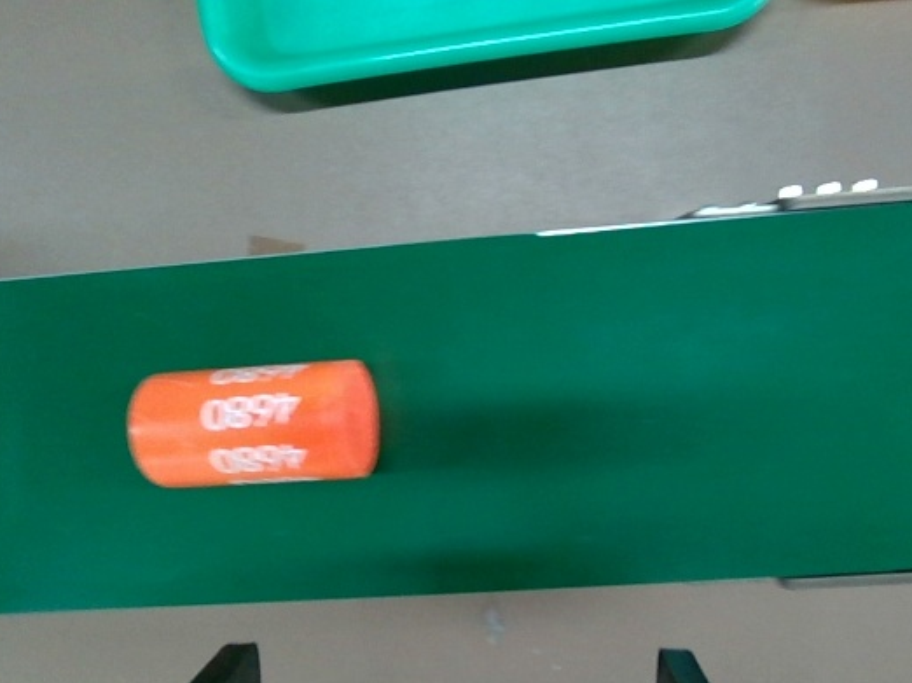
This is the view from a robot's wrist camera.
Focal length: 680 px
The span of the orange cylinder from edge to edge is 0.044 metres.
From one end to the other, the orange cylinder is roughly 0.093 metres.
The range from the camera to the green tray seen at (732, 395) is 0.271 metres.
